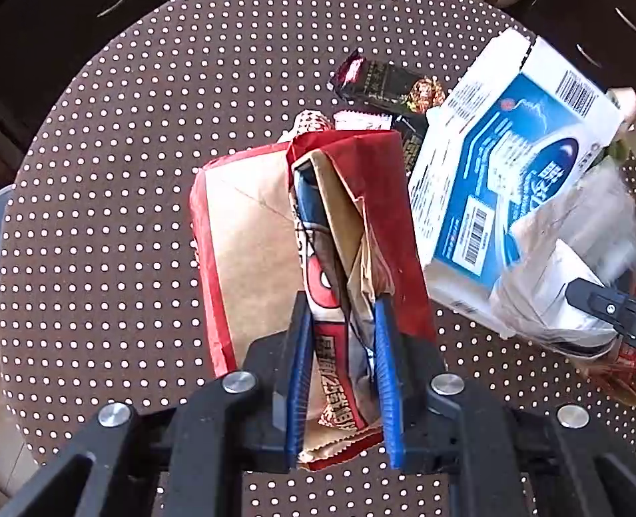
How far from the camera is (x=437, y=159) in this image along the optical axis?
23.9 centimetres

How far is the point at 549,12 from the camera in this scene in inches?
28.82

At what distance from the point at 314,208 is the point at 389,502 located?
0.721 ft

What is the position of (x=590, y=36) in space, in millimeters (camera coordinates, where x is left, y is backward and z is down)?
(-653, -717, -513)

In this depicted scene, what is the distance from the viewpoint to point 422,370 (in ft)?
0.288

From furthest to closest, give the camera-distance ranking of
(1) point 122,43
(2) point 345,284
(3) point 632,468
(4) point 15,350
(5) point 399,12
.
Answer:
1. (5) point 399,12
2. (1) point 122,43
3. (4) point 15,350
4. (2) point 345,284
5. (3) point 632,468

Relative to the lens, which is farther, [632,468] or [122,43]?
[122,43]

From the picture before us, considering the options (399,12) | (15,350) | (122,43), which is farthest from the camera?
(399,12)

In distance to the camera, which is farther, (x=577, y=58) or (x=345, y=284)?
(x=577, y=58)

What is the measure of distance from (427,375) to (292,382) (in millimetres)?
29

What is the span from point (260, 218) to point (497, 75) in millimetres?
187

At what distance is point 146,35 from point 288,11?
116mm

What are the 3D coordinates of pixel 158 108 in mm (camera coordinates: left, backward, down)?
(111, -254, -100)

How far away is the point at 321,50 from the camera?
0.927ft

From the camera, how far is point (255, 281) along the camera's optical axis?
0.129 meters

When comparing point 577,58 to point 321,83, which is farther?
point 577,58

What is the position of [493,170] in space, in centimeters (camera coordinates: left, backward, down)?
(-10.7, -23.1, -5.2)

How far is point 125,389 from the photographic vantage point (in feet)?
0.733

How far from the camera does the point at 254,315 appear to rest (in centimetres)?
12.8

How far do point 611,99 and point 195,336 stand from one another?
326 millimetres

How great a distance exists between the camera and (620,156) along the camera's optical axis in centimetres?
25.3

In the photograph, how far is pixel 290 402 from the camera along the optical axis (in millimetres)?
81
